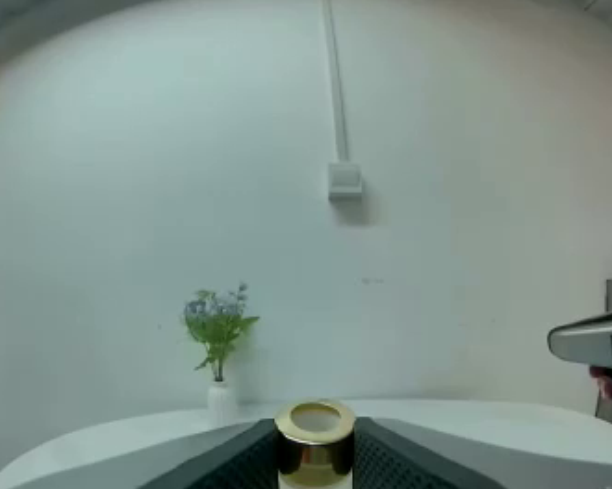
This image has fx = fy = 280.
| the surface at (221, 125) depth (from camera) | 756 mm |
| true distance the surface at (149, 341) to the surface at (421, 463) | 782 mm |
| the surface at (149, 341) depth (from camera) | 664 mm |
